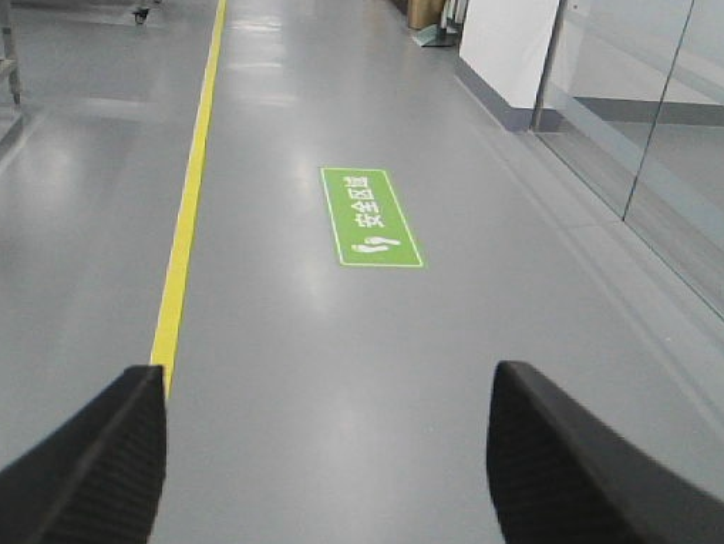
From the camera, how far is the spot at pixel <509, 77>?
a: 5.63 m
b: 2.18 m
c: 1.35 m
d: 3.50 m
d: 3.50 m
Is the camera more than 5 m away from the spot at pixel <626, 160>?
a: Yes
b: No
b: No
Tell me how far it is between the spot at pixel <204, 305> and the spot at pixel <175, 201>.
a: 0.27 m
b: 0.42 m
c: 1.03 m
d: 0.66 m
d: 0.66 m
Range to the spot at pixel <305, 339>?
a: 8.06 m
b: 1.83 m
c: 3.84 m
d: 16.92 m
b: 1.83 m
